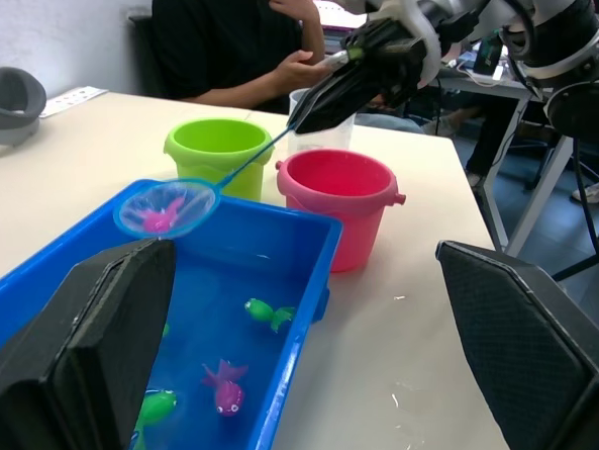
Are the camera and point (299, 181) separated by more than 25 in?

no

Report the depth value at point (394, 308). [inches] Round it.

I'd say 15 in.

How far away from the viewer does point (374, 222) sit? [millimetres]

I'd say 372 mm.

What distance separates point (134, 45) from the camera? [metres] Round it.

0.93 m.

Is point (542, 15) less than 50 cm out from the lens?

yes

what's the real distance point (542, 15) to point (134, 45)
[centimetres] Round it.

It's about 89 cm.

